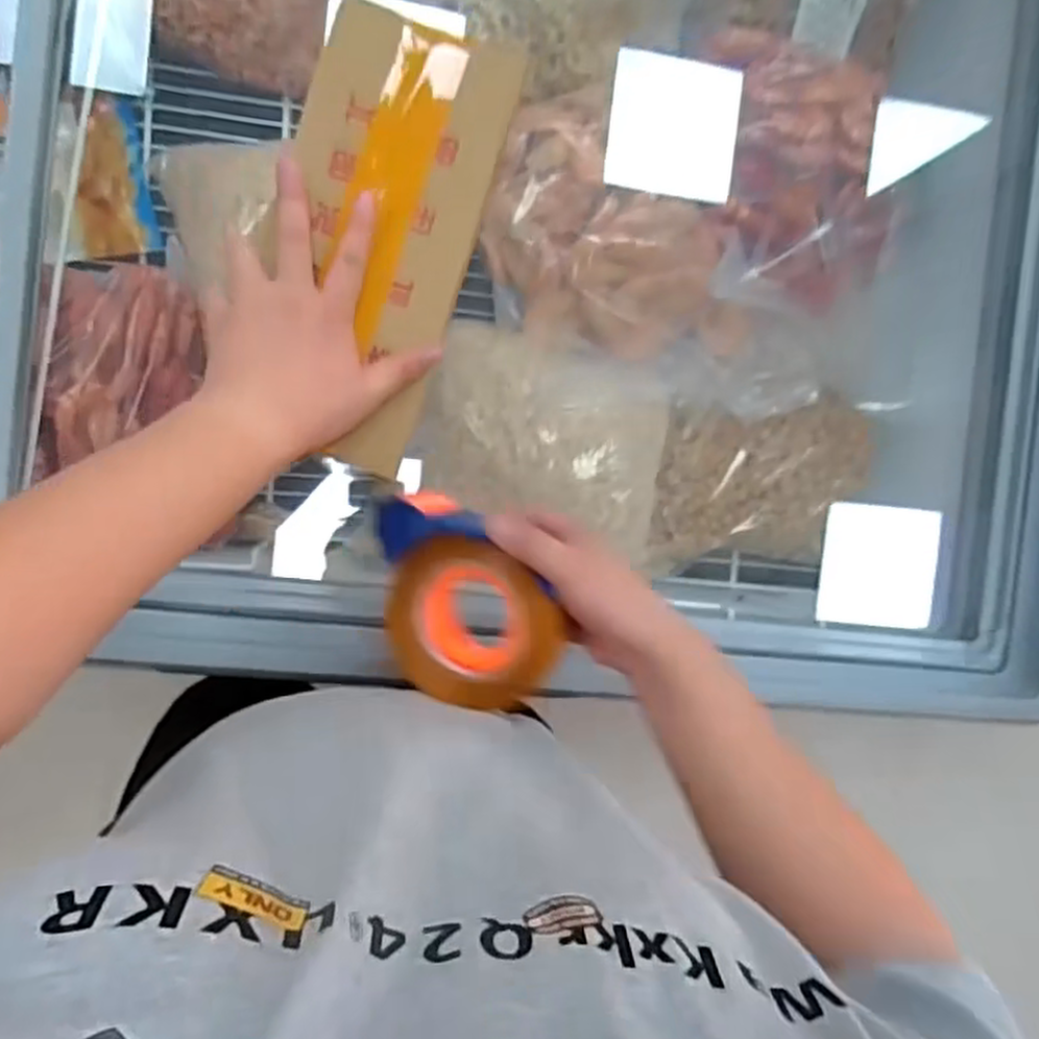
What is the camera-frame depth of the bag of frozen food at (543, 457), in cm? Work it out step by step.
Edge pixels: (425, 402), (657, 475)
Physical size across the view ≈ 25.6 cm
Size in the image = √((657 - 425)² + (475 - 402)²) = 243 px
Focal length ≈ 790 px
Distance = focal length · physical size / size in the image = 790 · 25.6 / 243 = 83.2 cm
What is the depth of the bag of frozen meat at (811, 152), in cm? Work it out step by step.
Edge pixels: (795, 45), (813, 314)
Physical size across the view ≈ 29.0 cm
Size in the image = √((813 - 795)² + (314 - 45)²) = 270 px
Distance = focal length · physical size / size in the image = 790 · 29.0 / 270 = 84.9 cm
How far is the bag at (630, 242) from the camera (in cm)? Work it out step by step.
Edge pixels: (600, 83), (600, 352)
Physical size across the view ≈ 28.3 cm
Size in the image = 352 - 83 = 269 px
Distance = focal length · physical size / size in the image = 790 · 28.3 / 269 = 83.1 cm
